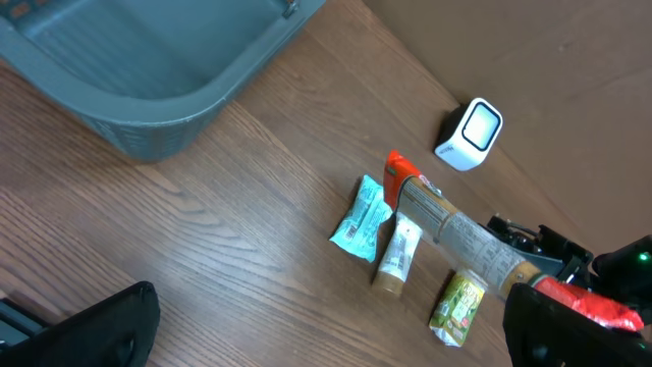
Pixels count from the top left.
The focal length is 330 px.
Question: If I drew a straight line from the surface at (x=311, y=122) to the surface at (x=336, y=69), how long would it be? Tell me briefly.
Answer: Best guess: 12.6 cm.

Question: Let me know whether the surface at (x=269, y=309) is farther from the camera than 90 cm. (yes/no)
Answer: no

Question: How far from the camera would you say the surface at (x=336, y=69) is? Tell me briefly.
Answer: Around 61.2 cm.

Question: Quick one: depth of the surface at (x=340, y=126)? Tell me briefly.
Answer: Somewhere near 59.0 cm.

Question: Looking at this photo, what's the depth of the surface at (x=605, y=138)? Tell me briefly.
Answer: 63.6 cm from the camera.

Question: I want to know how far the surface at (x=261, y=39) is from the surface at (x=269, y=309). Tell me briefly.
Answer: About 35.5 cm.

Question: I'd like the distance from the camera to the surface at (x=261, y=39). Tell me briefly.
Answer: That's 33.4 cm.

